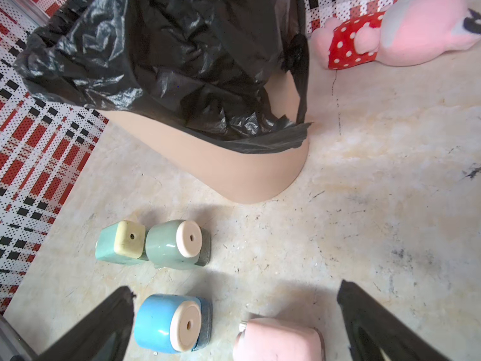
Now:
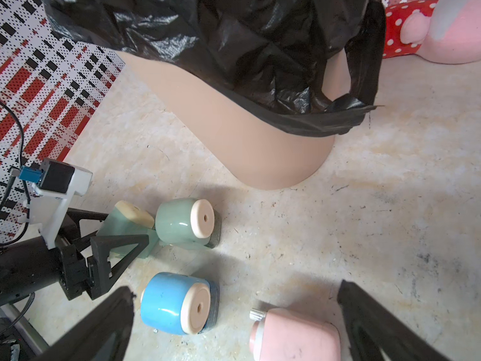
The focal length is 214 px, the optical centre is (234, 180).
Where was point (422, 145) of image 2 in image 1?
[389, 145]
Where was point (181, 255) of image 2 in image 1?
[176, 276]
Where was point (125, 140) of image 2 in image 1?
[122, 171]
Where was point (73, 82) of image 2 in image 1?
[73, 123]
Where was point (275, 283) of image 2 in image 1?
[263, 294]
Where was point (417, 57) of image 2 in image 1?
[377, 63]
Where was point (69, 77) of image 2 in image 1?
[68, 119]
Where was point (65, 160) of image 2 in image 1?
[69, 196]
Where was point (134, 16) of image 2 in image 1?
[89, 80]
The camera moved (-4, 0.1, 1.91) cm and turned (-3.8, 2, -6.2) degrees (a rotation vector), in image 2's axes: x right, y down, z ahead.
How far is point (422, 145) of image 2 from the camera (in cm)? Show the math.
Match in image 1: (389, 145)
Lens distortion: small
Corrected for the turn = (389, 145) rotated by (3.8, -2, 6.2) degrees = (383, 148)
Parallax in x = 383 − 422 = -39 px
Pixels from centre = 383 − 234 = 149 px
Depth = (focal length × move right − pixels from centre × move ahead) ÷ parallax = (214 × (-4) − 149 × 1.91) ÷ (-39) = (-856 − 284.59) ÷ (-39) = -1140.59 ÷ (-39) = 29.2 cm
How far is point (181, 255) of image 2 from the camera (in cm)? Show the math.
Match in image 1: (176, 276)
Lens distortion: small, but non-square pixels can throw off triangulation
Depth by eye ≈ 35.5 cm
